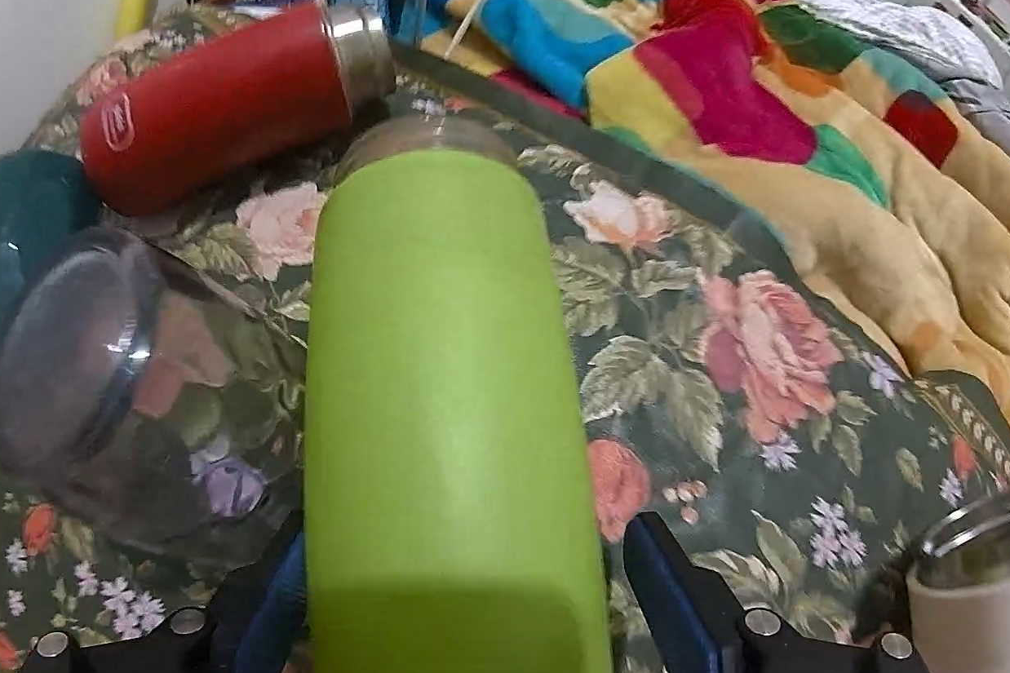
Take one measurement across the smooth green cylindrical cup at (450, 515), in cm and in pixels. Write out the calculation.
Real size ~ 5.4 cm
Opposite edges: (305, 526), (594, 506)
Apparent size = sqrt((594 - 305)**2 + (526 - 506)**2) = 290 px
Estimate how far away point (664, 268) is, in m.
0.160
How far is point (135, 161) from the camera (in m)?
0.142
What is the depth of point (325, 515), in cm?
8.6
